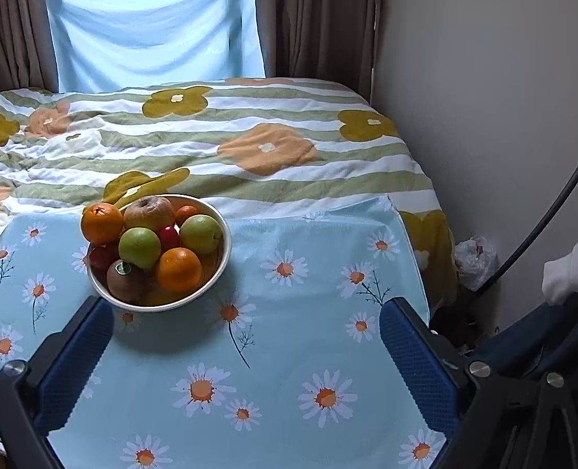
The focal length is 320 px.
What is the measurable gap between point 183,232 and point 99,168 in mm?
650

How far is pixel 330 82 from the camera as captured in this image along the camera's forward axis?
1.342 metres

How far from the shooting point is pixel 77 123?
0.974 metres

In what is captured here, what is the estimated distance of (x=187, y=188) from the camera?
0.758 meters

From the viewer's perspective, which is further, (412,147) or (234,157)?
(412,147)

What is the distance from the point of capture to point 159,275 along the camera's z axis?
13.92 inches

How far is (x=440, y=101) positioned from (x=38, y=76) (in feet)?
6.105

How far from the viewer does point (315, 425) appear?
29.3cm

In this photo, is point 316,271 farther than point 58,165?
No

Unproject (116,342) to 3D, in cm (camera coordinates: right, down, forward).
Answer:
(-20.2, 13.6, 32.8)

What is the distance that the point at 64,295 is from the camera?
357 millimetres

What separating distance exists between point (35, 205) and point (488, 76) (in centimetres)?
137.0

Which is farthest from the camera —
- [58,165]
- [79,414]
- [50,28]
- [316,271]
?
[50,28]

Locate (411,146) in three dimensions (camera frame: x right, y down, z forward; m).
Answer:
(0.502, -0.339, 1.183)

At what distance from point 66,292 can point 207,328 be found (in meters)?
0.213

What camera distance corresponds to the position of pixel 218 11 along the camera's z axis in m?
1.244

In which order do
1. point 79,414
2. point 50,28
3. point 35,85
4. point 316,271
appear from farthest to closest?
point 35,85 > point 50,28 > point 316,271 > point 79,414

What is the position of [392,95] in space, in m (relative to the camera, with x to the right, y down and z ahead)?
(0.470, -0.593, 1.248)

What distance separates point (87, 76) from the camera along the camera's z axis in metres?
1.293

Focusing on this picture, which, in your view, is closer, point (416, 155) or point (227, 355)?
point (227, 355)

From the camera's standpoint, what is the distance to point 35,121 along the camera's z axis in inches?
38.42

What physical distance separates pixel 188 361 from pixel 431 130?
1074 millimetres

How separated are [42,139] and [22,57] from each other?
0.613 meters
